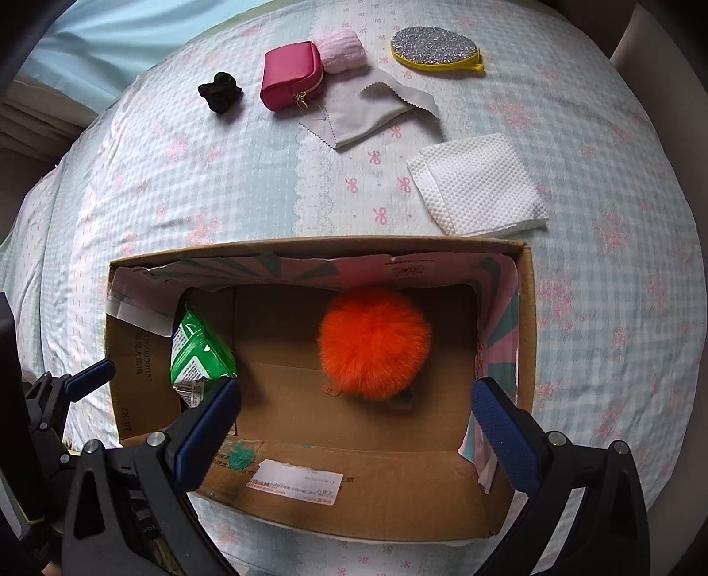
### quick q: the pom-pom located at <374, 341> farther from cam than the white textured cloth located at <478, 182>? True or false?
False.

### Estimate how far from the lens the magenta zip pouch located at <290, 80> is. I need it in m. No need to be exact. Number only.
0.21

### For this image, determine the depth of the point at <303, 360>. I need it in m. No need to be exact. Number only.
0.23

### ok so the green packet located at <199, 350> and the pale blue checked sheet located at <221, 186>, which one is further away from the camera in this shot
pale blue checked sheet

### Guess how far the black scrunchie located at <219, 91> is from the lens. I need it in m. No need to be exact. Number only.
0.23

### Okay, the point at <170, 268> versus the grey cloth located at <376, 111>: which one's closer to the camera?
point at <170, 268>

### how far is the magenta zip pouch located at <290, 80> from the black scrunchie located at <219, 91> in real life
I need it in m. No need to be exact. Number only.
0.10

